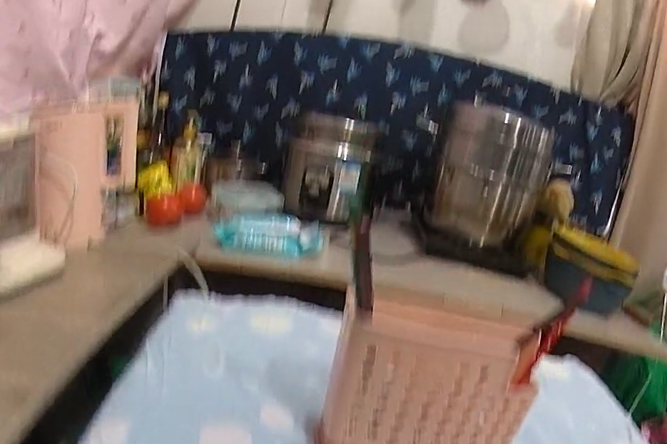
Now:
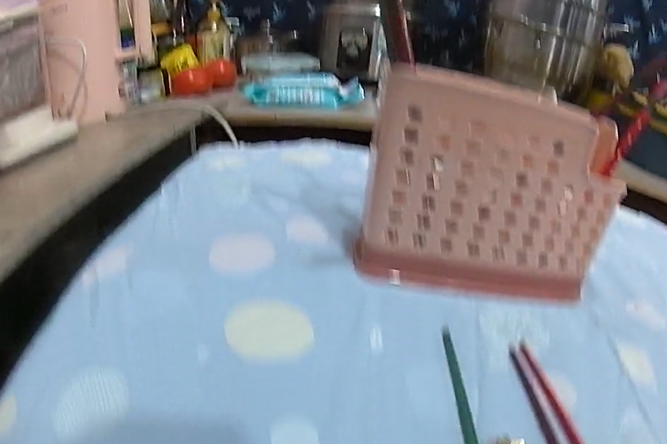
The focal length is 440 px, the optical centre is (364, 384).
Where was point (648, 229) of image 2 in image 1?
[572, 377]
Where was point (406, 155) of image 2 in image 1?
[363, 379]
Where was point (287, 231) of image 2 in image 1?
[260, 417]
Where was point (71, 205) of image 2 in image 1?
[72, 367]
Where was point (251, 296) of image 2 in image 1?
out of view
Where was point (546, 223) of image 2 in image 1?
[470, 427]
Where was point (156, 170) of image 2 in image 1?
[138, 320]
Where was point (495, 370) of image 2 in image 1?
out of view
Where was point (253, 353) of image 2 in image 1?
out of view
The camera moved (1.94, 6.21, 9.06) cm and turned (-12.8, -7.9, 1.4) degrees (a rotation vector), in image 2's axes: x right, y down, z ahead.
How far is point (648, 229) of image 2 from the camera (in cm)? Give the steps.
Same point in image 1: (572, 377)
Lens distortion: too large to triangulate
Depth by eye ~ 49.3 cm
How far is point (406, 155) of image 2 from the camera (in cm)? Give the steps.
Same point in image 1: (363, 379)
Lens distortion: too large to triangulate
Depth by eye ~ 24.1 cm
